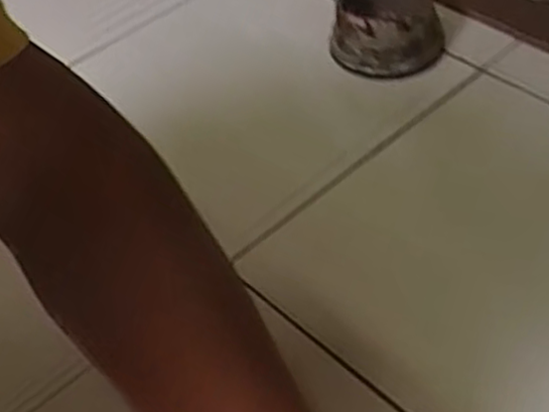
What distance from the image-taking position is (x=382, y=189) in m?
0.606

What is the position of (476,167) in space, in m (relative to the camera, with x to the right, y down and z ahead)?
(0.168, -0.032, 0.604)

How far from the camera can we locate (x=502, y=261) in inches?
23.65

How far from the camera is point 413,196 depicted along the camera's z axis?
60.5cm

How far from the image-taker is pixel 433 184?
0.607 meters

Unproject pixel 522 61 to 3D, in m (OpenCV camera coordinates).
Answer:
(0.231, -0.134, 0.680)

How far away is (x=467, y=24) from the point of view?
2.365ft

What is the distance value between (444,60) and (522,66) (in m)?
0.073

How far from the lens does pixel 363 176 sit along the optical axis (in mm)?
605

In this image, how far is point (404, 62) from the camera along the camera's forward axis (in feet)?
2.134

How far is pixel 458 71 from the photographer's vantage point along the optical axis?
2.175ft

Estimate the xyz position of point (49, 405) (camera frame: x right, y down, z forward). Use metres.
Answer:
(-0.138, 0.123, 0.452)

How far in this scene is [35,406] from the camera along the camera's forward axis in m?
0.457
